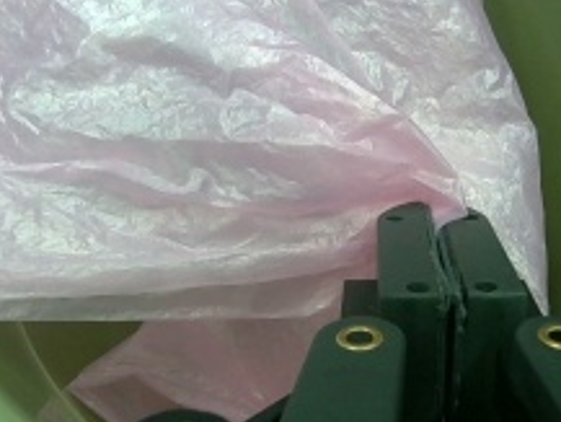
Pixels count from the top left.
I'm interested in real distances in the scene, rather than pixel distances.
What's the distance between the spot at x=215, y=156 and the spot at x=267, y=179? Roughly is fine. 12 millimetres
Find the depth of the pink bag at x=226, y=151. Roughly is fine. It's roughly 127 millimetres from the lens.
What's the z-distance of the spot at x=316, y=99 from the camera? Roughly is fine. Roughly 129 millimetres.
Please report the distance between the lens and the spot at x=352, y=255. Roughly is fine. Maybe 120 millimetres.
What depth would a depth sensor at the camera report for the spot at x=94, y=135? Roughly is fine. Depth: 131 millimetres.
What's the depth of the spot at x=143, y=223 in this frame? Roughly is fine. Roughly 124 millimetres from the viewpoint.
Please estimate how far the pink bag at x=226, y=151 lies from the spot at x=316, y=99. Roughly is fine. It comes to 23 millimetres.
